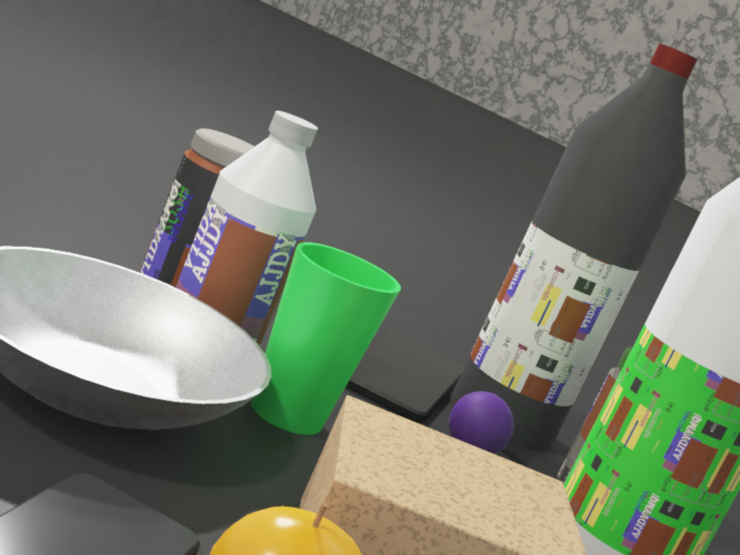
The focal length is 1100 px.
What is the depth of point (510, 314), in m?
0.821
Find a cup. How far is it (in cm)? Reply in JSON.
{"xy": [321, 334], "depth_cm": 66.3}
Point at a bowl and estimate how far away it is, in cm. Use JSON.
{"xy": [119, 344], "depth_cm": 68.6}
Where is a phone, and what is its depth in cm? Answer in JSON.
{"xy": [404, 376], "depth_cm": 85.0}
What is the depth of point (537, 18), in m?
4.396
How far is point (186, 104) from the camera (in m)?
1.670
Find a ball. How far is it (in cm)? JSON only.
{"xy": [482, 421], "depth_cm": 75.0}
